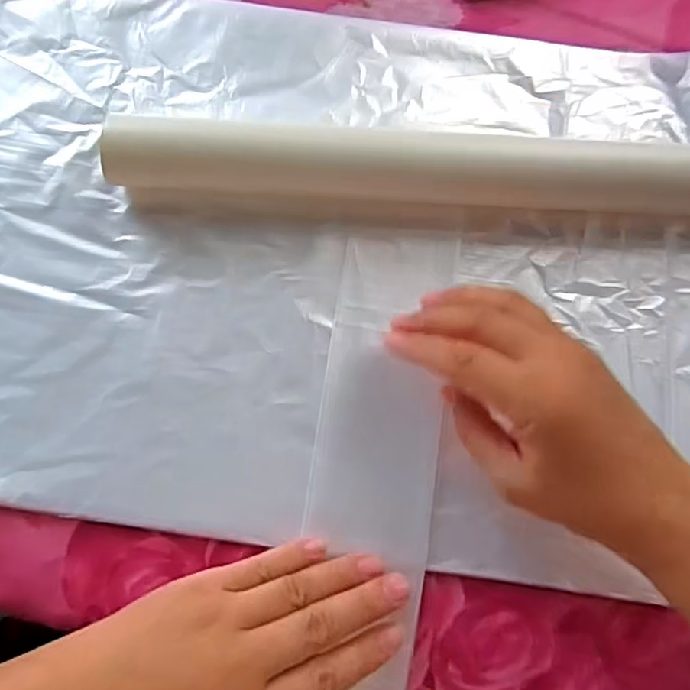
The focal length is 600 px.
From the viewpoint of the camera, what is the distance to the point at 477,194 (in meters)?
0.341

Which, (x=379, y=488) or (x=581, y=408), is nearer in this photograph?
(x=581, y=408)

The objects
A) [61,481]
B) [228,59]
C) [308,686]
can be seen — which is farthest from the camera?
[228,59]

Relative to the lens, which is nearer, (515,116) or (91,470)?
(91,470)

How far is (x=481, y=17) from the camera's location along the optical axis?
0.356 meters

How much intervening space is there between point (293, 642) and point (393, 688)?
65 millimetres

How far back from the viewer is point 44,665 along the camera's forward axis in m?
0.270

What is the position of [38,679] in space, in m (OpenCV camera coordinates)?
(-0.129, 0.136, 0.266)

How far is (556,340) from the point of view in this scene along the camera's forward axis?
0.863ft

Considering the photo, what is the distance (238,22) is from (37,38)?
123 millimetres

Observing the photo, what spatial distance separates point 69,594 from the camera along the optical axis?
1.009ft

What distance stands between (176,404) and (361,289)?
11.5 cm

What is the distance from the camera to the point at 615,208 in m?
0.336

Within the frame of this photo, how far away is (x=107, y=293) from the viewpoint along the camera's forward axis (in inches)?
12.43

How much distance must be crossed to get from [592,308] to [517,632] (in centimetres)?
16.7

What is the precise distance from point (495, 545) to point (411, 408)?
0.076 m

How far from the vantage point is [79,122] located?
0.325 m

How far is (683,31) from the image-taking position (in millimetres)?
365

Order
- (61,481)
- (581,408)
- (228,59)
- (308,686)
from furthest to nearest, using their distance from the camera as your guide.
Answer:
(228,59) → (61,481) → (308,686) → (581,408)

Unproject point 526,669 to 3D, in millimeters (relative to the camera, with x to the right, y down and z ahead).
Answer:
(84, 149, 319)

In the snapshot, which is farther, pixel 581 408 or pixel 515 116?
pixel 515 116

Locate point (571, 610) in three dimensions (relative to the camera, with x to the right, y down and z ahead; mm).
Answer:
(108, 123, 322)
